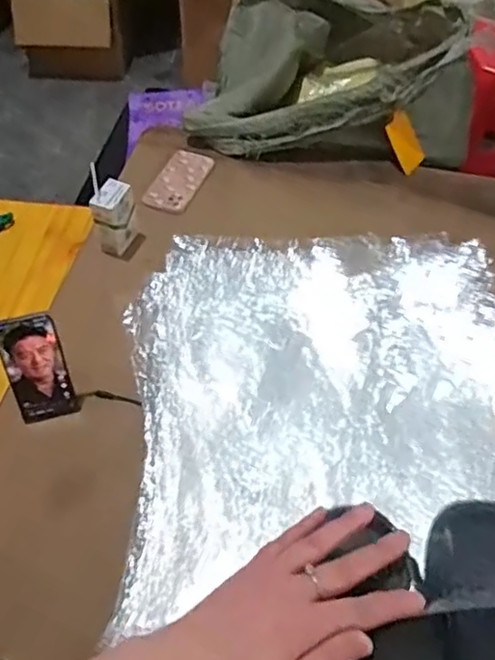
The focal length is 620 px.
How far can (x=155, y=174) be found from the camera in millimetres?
1235

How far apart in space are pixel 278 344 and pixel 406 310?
129 millimetres

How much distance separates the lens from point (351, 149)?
1214mm

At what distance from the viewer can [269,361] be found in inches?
23.55

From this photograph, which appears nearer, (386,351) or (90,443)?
(386,351)

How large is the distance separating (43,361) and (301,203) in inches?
23.10

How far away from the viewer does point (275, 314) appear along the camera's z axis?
623mm

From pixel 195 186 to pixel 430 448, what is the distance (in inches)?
30.25

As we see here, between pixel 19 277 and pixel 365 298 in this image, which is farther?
pixel 19 277

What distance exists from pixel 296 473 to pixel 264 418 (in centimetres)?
5.8

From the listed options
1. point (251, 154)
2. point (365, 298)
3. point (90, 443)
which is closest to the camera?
point (365, 298)

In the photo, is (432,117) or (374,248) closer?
(374,248)

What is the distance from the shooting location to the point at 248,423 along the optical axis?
1.853ft

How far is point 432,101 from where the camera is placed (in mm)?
1239

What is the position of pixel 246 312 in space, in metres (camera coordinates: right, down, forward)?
(-0.001, -0.018, 0.625)

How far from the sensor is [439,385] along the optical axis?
1.888 ft

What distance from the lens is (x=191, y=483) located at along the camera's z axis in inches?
20.82

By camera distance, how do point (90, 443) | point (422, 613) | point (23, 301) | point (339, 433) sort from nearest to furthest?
point (422, 613) < point (339, 433) < point (90, 443) < point (23, 301)

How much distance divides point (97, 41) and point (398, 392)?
2317mm

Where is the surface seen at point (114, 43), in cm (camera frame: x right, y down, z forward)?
(-52.5, -112.9, 243.1)

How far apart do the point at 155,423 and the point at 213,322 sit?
0.117 meters

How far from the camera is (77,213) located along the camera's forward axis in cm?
116.1

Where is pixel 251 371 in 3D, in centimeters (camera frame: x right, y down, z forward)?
(0.4, 4.0, 59.2)
